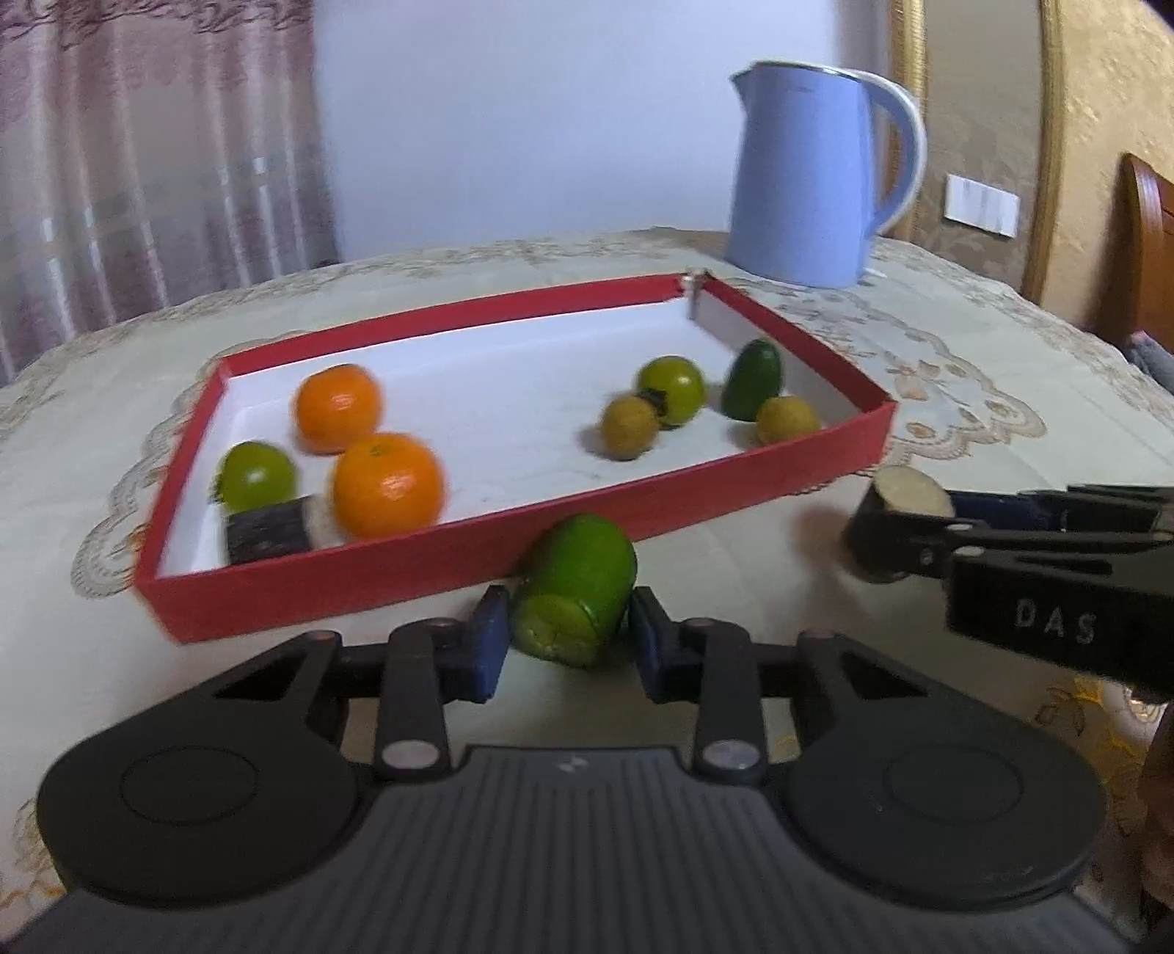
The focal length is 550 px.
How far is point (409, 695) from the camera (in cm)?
7.5
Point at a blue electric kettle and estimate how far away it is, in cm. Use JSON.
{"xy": [805, 220], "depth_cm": 44.9}
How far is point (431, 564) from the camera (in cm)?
16.3
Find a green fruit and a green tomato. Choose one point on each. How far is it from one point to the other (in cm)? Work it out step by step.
Green fruit: at (756, 376), depth ≈ 25.0 cm
Green tomato: at (258, 475), depth ≈ 18.9 cm
Gap across the image ≈ 21.6 cm
Depth gap = 25.0 - 18.9 = 6.1 cm
Straight-line distance = sqrt(gap across the image^2 + depth gap^2) = sqrt(21.6^2 + 6.1^2) = 22.4 cm
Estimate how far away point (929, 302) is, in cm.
45.9
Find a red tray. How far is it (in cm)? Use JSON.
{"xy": [503, 382], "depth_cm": 29.3}
